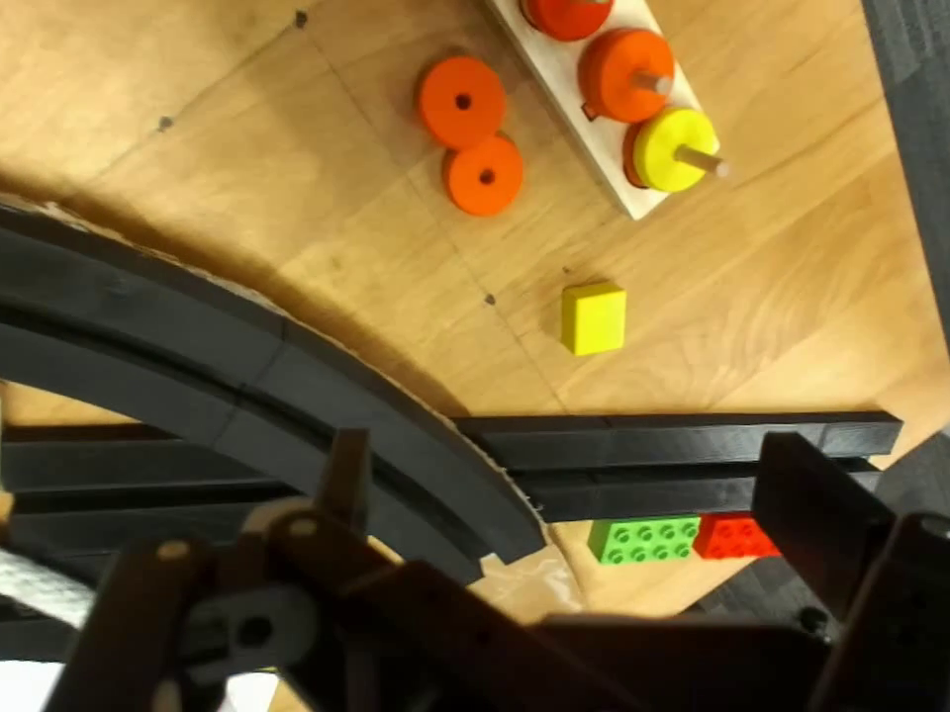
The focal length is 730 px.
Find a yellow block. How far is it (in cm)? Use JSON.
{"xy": [595, 318], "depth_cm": 37.0}
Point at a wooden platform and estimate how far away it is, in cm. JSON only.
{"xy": [609, 148], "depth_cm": 33.3}
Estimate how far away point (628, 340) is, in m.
0.404
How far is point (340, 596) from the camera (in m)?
0.095
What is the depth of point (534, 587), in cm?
43.2
